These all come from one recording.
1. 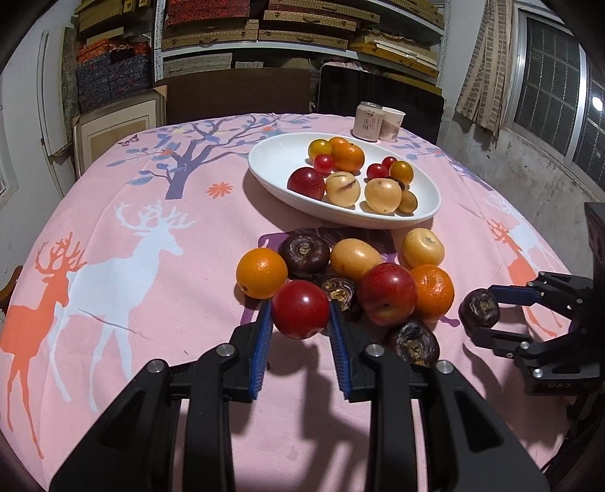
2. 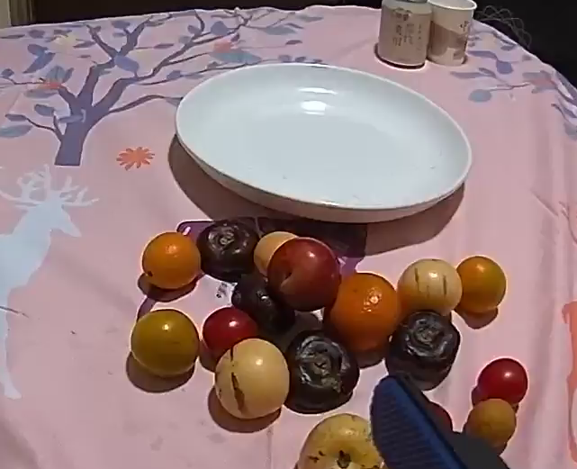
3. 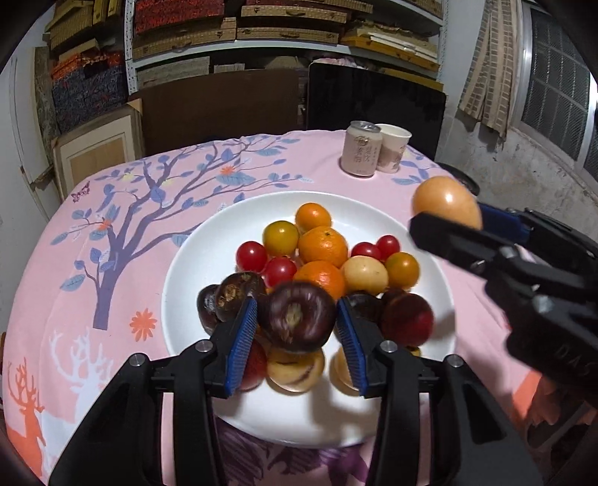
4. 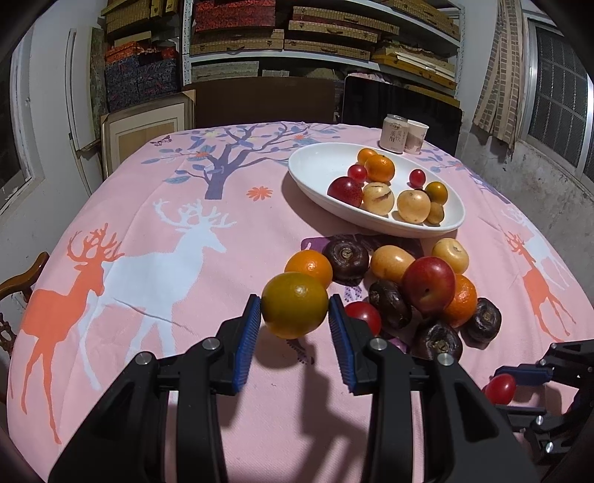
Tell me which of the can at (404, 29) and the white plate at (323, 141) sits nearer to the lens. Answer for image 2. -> The white plate.
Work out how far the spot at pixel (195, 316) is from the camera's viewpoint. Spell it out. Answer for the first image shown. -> One hundred forty-nine millimetres.
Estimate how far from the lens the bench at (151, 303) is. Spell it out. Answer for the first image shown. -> One hundred forty-seven millimetres.
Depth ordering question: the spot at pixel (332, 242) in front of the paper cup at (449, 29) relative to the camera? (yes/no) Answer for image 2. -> Yes.
